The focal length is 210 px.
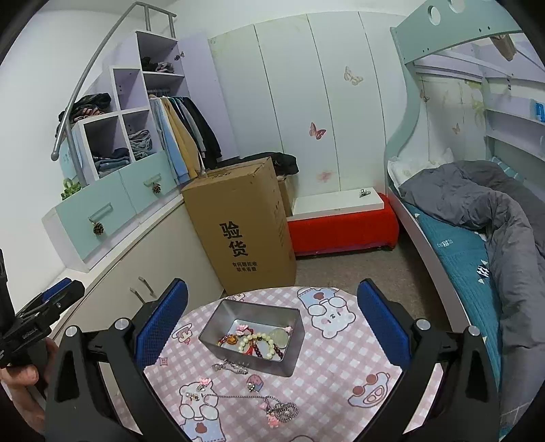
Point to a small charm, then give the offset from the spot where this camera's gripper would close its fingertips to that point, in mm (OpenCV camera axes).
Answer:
[254,383], offset (-28, 215, 126)

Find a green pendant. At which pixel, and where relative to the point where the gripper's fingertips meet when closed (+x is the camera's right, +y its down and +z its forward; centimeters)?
(279, 335), offset (1.1, 15.7, 19.2)

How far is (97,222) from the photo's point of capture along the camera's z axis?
638mm

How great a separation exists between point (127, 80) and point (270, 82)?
988 millimetres

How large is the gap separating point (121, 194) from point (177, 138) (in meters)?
0.49

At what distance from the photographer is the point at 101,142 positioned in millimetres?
804

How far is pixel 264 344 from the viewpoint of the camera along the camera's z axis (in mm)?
317

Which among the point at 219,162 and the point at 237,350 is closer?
the point at 237,350

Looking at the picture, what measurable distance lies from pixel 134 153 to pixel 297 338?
42.98 inches

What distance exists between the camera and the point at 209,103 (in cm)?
133.6

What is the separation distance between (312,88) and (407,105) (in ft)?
2.38

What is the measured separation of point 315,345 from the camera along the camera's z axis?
0.30 m

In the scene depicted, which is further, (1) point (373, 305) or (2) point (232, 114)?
(2) point (232, 114)

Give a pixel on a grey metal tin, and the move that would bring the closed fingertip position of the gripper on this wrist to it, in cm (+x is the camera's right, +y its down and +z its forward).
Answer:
[218,327], offset (-9.5, 14.9, 19.9)

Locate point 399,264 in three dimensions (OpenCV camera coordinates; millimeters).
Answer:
(883, 297, 1244)

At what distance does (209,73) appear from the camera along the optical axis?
1222 millimetres

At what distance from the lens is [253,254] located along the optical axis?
114.3 centimetres

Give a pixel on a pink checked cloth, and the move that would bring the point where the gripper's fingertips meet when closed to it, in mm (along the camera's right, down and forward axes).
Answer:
(341,373), offset (101, 188, 109)

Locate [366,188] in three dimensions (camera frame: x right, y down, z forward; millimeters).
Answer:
(727, -258, 1499)

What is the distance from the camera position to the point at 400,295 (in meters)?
1.03

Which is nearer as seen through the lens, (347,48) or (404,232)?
(347,48)

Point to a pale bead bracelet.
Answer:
[258, 341]
